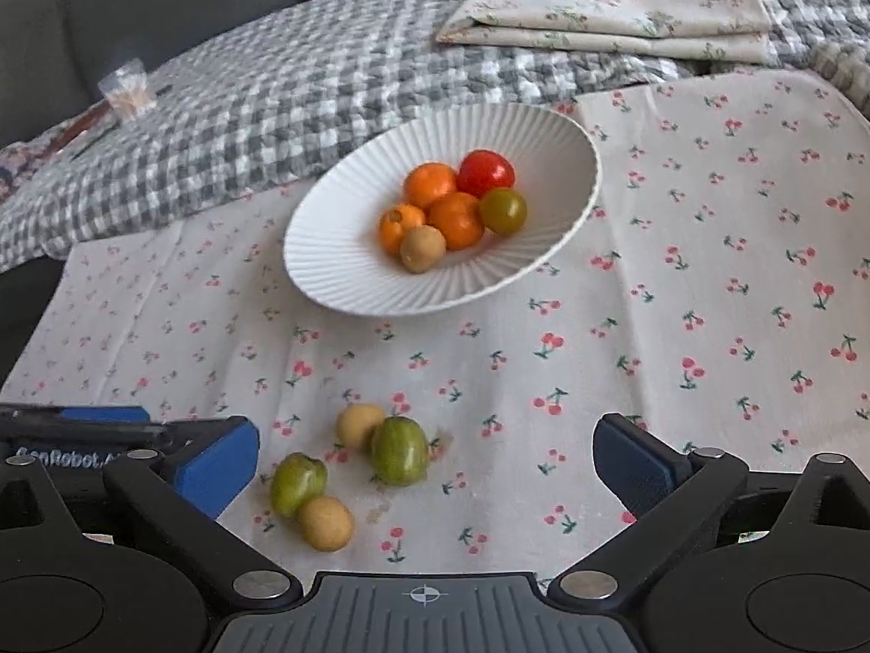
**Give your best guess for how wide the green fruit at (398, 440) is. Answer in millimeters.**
approximately 29 millimeters

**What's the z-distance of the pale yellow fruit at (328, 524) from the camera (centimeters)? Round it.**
approximately 24 centimeters

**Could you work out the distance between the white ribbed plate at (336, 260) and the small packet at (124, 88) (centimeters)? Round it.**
approximately 55 centimeters

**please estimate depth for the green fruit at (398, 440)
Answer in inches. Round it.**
approximately 10 inches

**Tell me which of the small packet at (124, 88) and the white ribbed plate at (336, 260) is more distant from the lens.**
the small packet

